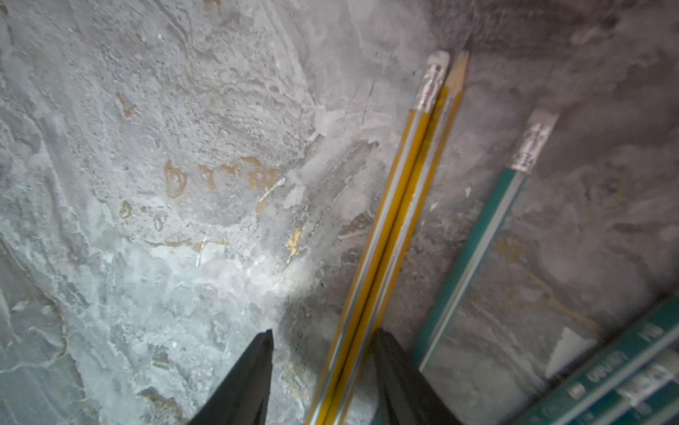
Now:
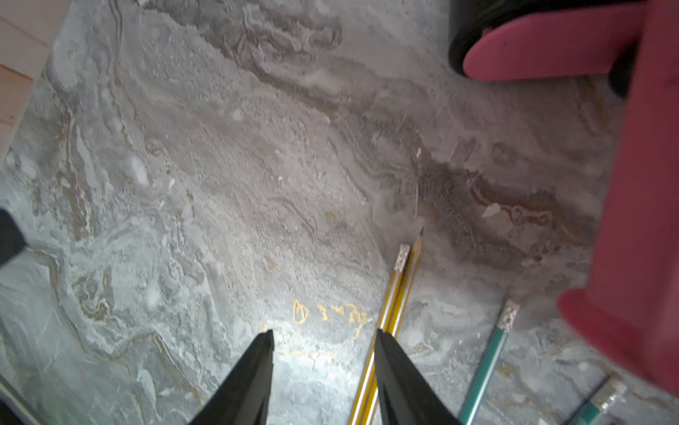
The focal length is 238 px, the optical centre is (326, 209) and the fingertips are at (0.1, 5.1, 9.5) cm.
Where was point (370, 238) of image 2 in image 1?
[281, 34]
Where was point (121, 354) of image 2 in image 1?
out of view
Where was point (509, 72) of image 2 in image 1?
out of view
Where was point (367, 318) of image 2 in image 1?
[277, 179]
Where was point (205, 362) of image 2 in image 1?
[59, 265]
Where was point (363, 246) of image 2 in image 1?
[268, 52]
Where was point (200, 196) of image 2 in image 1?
[16, 6]
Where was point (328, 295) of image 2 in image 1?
[215, 148]
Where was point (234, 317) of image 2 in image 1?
[87, 197]
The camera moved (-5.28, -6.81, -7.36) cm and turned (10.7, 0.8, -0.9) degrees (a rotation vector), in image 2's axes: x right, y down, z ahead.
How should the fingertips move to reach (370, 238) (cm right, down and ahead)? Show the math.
Match in image 1: (281, 34)
Lens distortion: small
With the camera's turn undone = (281, 34) rotated by (-10.7, -0.8, 0.9) degrees = (285, 94)
Parallax in y = 94 - 238 = -144 px
Pixels from centre = 94 - 209 = -115 px
Depth = (focal length * move down - pixels from centre * move ahead) / parallax = (238 * (-6.81) - (-115) * (-7.36)) / (-144) = (-1620.78 - 846.4) / (-144) = -2467.18 / (-144) = 17.1 cm
Right of the camera = (x - centre x) * depth / focal length = (370 - 326) * 17.1 / 238 = 3.2 cm
Down from the camera = (y - centre y) * depth / focal length = (238 - 209) * 17.1 / 238 = 2.1 cm
Offset = (right, down, depth) - fingertips = (3.2, 2.1, 17.1) - (0.1, 5.1, 9.5) = (3.1, -3.0, 7.6) cm
Is that point where the fingertips would close? no
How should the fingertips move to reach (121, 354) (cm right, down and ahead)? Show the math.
Match in image 1: out of view, so can't triangulate
Depth: about 21.5 cm
Right of the camera: about -18.6 cm
Down from the camera: about 12.3 cm
Offset = (right, down, depth) - fingertips = (-18.6, 12.3, 21.5) - (0.1, 5.1, 9.5) = (-18.7, 7.2, 12.0) cm
Is that point where the fingertips would close? no
